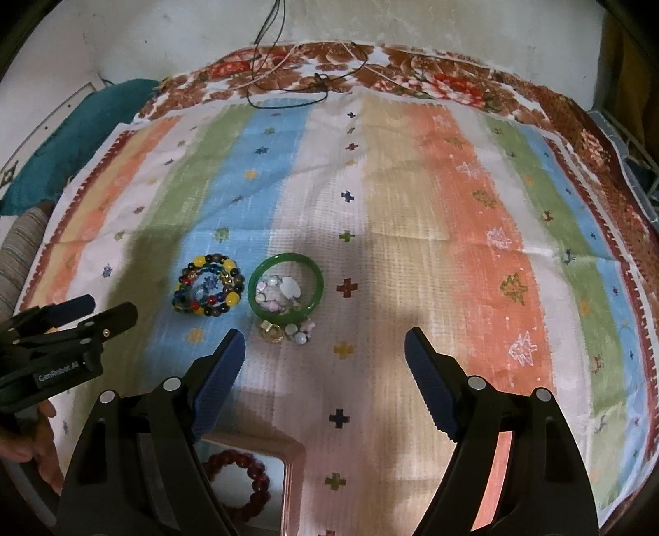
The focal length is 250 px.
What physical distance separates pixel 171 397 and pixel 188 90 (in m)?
0.865

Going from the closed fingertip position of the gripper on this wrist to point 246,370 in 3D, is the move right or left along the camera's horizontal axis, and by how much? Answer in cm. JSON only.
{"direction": "left", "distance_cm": 7.2}

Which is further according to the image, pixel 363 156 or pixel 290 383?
pixel 363 156

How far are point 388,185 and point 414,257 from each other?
0.110 meters

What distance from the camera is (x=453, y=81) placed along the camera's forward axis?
0.487 metres

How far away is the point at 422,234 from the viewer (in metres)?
0.262

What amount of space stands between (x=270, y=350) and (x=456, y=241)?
22.2 centimetres

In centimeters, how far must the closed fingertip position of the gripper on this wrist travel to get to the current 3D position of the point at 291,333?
9.3

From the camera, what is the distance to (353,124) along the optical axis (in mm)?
386

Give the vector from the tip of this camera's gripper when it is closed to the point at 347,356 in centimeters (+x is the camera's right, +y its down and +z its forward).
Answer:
(1.4, 3.5, 7.1)

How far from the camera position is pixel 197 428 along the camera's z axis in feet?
0.198

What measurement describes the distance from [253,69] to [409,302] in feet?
2.604

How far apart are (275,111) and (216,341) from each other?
1.460 ft

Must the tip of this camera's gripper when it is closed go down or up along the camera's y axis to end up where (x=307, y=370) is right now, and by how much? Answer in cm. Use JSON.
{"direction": "down", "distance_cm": 4.6}

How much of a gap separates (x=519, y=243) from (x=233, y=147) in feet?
1.495

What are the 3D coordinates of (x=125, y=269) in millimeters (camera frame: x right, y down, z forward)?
(-270, 0, 256)

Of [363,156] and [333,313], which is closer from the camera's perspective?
[333,313]

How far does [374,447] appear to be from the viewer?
15.9 centimetres

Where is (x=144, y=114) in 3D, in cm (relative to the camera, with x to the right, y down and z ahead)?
(-58.6, -49.3, 53.2)

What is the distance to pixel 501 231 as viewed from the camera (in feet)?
0.870

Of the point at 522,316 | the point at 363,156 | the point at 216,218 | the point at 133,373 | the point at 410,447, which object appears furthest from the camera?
the point at 363,156

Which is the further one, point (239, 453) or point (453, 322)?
point (453, 322)

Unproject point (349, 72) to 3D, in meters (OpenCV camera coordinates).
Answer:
(0.054, -0.516, 0.515)

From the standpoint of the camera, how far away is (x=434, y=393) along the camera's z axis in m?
0.079

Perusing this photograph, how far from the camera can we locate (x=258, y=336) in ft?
0.702

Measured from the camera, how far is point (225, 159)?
0.355 meters

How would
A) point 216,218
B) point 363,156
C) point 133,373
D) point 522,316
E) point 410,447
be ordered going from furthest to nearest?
point 363,156 → point 216,218 → point 522,316 → point 133,373 → point 410,447
